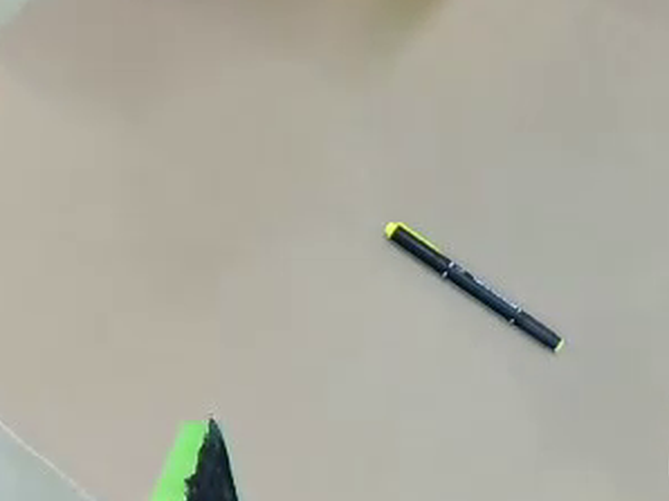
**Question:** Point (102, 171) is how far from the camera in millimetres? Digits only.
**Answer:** 541

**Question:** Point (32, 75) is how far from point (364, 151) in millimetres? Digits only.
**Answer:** 254

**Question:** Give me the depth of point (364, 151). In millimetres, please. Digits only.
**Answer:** 542

